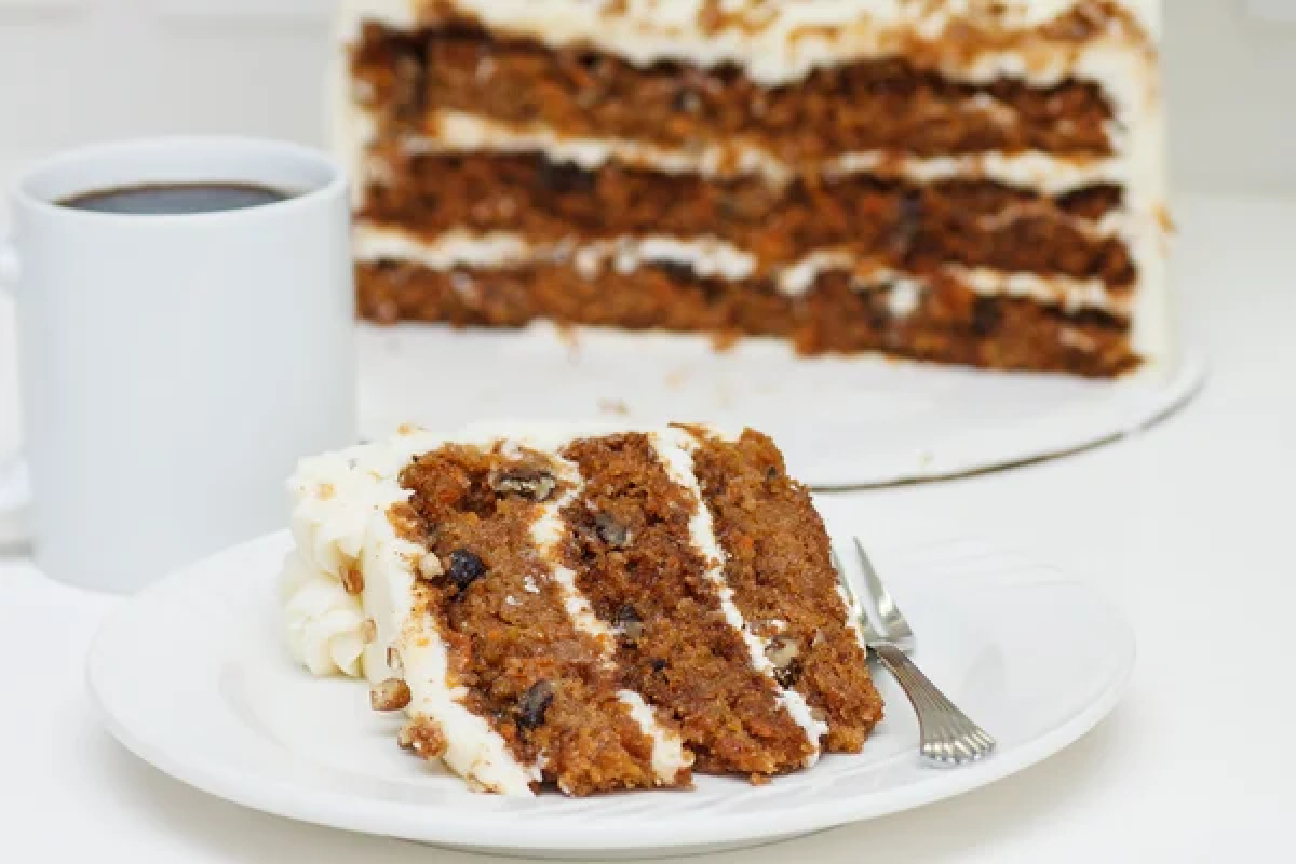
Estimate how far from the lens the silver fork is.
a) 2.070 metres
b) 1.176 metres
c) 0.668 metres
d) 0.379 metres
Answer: c
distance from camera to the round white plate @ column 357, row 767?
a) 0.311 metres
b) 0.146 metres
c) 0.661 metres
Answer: c
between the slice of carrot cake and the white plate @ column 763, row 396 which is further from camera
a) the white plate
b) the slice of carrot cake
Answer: a
